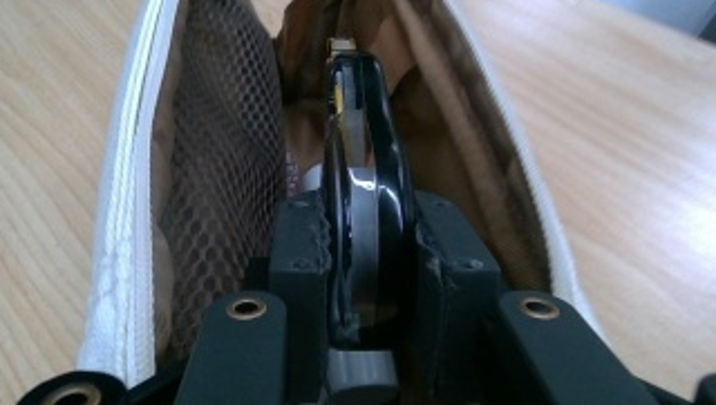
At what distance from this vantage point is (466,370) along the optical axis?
0.262ft

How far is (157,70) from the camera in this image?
0.12 meters

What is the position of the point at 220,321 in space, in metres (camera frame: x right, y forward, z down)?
(-0.019, 0.065, 0.016)

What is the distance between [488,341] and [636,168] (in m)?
0.22

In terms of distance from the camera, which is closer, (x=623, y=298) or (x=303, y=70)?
(x=623, y=298)

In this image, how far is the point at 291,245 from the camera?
0.268 ft

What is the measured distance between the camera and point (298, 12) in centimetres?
21.7

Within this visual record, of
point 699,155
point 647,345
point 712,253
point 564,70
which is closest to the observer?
point 647,345

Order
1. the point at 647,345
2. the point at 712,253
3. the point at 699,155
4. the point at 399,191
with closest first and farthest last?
the point at 399,191, the point at 647,345, the point at 712,253, the point at 699,155

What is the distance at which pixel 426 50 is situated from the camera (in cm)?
14.1

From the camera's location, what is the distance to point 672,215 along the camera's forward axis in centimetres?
23.4

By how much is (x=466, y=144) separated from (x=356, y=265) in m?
0.05

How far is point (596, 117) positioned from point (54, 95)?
0.993 ft

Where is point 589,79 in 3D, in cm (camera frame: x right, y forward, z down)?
(13.6, 29.6, -7.3)

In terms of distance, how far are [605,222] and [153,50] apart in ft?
0.67

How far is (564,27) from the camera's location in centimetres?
32.9

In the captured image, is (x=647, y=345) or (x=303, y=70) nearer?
(x=647, y=345)

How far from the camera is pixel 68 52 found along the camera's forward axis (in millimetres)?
288

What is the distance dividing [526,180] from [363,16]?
12.1 centimetres

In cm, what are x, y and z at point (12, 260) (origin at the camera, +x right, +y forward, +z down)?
(-14.9, 19.8, 2.5)

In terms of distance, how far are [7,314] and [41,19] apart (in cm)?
22.2

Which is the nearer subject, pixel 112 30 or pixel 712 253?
pixel 712 253

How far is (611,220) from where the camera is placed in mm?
231
